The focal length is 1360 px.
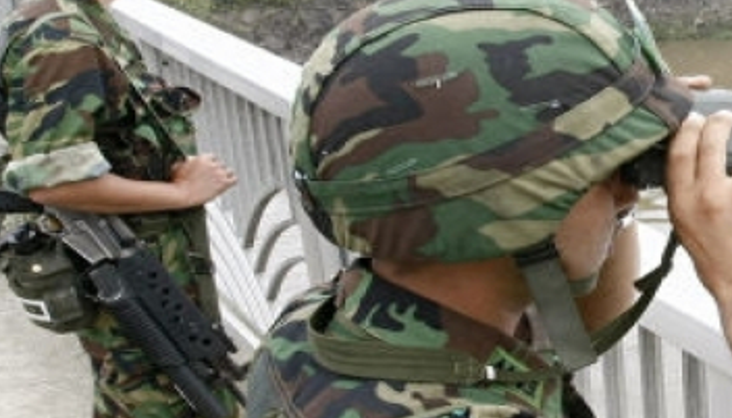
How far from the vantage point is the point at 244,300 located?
3012 mm

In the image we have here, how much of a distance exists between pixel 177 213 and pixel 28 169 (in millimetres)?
314

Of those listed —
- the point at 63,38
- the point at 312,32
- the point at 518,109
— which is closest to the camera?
the point at 518,109

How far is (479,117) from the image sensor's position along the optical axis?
90cm

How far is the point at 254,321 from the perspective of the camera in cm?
296

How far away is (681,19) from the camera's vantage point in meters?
38.9

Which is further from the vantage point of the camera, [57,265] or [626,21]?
[57,265]

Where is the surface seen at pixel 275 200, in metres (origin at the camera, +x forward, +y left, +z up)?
(2.82, 0.19, 0.02)

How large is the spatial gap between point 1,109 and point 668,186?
1.72 m

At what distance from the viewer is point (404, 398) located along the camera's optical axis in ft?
3.03

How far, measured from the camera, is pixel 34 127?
2.10 metres

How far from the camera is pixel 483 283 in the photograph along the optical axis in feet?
3.21

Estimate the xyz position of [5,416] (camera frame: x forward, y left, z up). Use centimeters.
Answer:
(320, 83, -48)

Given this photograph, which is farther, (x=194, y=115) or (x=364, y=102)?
(x=194, y=115)

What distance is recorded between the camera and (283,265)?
277 centimetres

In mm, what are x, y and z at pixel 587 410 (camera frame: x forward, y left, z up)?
(1134, -186, -170)

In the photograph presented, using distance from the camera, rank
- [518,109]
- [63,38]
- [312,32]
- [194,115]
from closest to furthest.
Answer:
[518,109] → [63,38] → [194,115] → [312,32]

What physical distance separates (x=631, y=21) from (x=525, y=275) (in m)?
0.20

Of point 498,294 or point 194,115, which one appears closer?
point 498,294

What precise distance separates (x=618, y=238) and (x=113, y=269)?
1242 millimetres

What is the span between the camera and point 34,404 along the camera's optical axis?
3258 mm

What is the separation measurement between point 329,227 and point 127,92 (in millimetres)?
1233

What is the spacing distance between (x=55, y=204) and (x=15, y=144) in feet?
0.36
